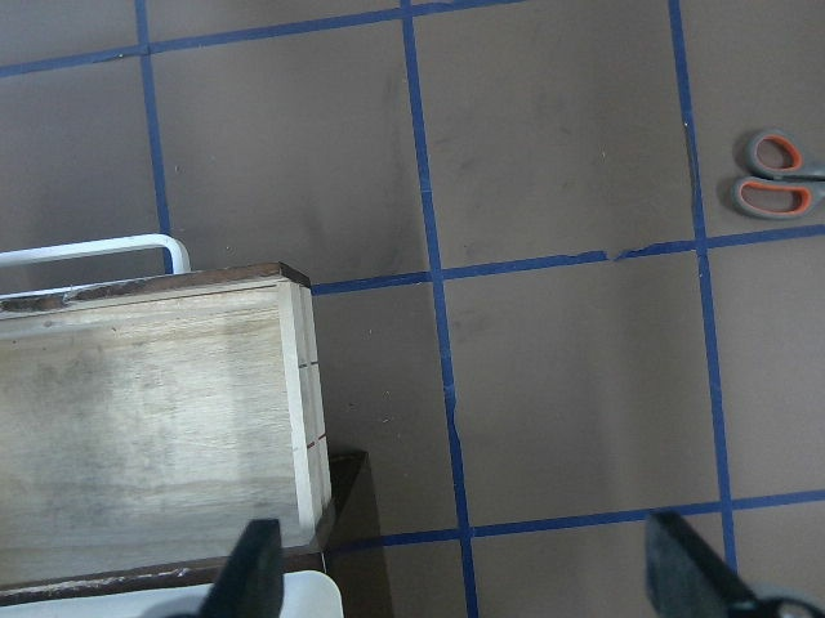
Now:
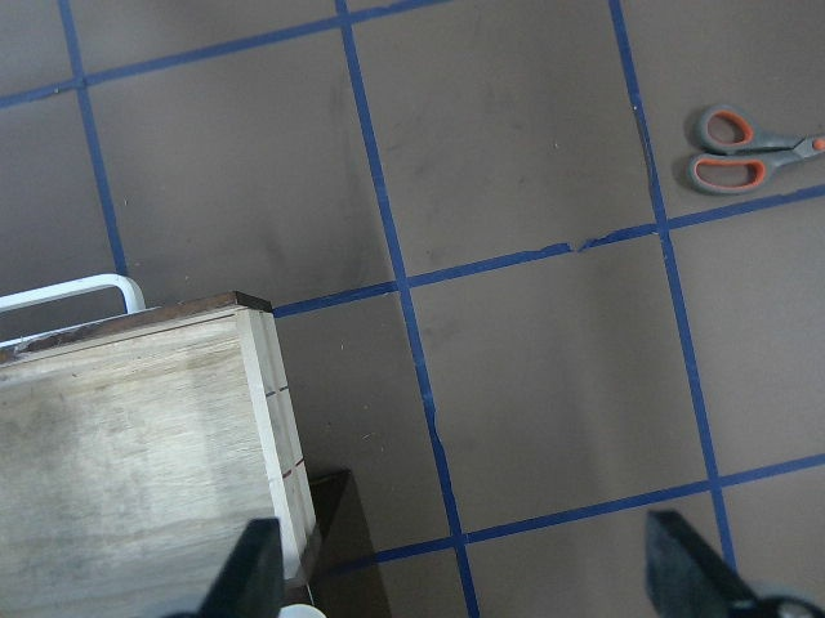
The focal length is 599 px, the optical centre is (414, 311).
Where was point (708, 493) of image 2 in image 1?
[718, 515]
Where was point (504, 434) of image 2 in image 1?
[521, 434]
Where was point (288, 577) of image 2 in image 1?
[302, 543]
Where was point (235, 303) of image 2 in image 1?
[279, 273]
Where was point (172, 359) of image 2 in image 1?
[210, 323]
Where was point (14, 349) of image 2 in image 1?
[64, 296]
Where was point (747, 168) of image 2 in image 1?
[792, 194]
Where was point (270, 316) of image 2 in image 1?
[308, 291]
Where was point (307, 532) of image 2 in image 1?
[323, 504]
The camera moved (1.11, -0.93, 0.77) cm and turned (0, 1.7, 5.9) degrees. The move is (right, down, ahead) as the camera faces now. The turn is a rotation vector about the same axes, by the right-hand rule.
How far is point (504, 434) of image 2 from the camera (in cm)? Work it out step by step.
In image 1: (521, 434)
Lens distortion: small
Without the rotation = (521, 434) rotated by (0, -1.7, -5.9) degrees = (515, 423)
Shift in x = 515 − 504 = 11 px
Pixels from centre = 515 − 414 = 101 px
Depth = (focal length × move right − pixels from centre × move ahead) / shift = (599 × 1.11 − 101 × 0.77) / 11 = (664.89 − 77.77) / 11 = 587.12 / 11 = 53.4 cm
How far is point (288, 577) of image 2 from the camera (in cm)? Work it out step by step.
In image 1: (302, 543)
Lens distortion: small
Without the rotation = (302, 543) rotated by (0, -1.7, -5.9) degrees = (308, 556)
Shift in y = 556 − 577 = -21 px
Pixels from centre = 556 − 311 = 245 px
Depth = (focal length × move down − pixels from centre × move ahead) / shift = (599 × (-0.93) − 245 × 0.77) / (-21) = (-557.07 − 188.65) / (-21) = -745.72 / (-21) = 35.5 cm
